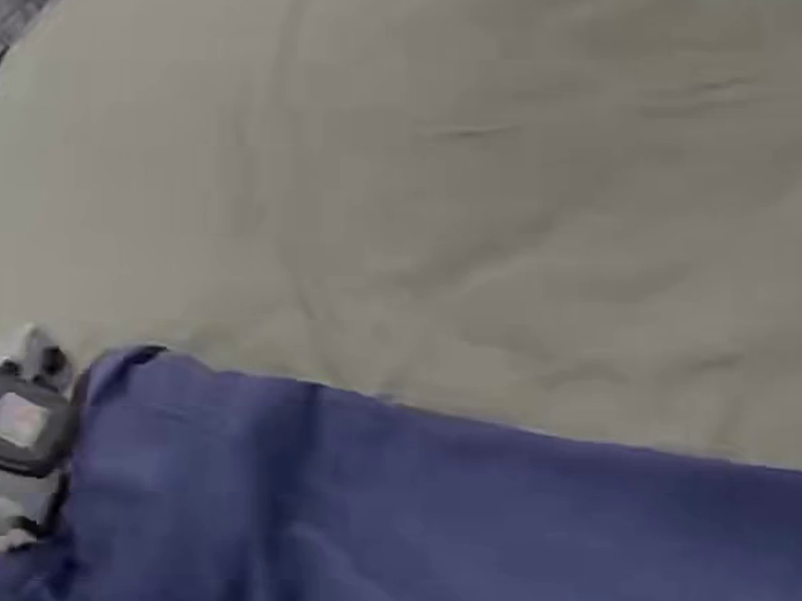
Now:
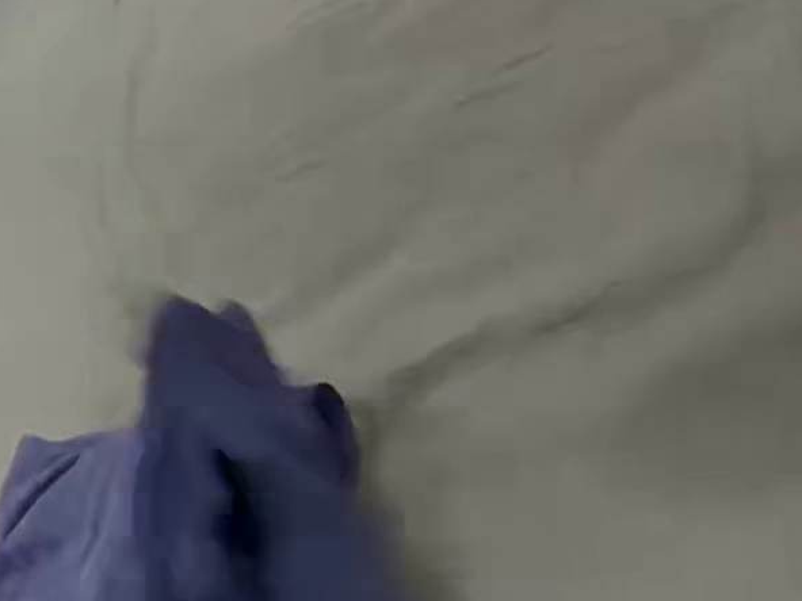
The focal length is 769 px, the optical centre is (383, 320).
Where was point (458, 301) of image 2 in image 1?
[605, 312]
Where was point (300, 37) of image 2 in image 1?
[483, 4]
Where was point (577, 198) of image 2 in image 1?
[748, 240]
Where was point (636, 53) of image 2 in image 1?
out of view
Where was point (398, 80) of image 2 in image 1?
[581, 73]
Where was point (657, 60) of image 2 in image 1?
out of view
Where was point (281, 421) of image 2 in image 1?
moved
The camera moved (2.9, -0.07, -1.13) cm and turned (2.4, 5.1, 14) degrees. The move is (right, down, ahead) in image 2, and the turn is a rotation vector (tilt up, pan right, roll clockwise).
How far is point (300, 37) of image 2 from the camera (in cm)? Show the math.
Match in image 1: (483, 4)
Lens distortion: too large to triangulate
Estimated depth ≈ 48.7 cm
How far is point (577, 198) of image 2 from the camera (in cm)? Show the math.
Match in image 1: (748, 240)
Lens distortion: too large to triangulate
Estimated depth ≈ 30.7 cm
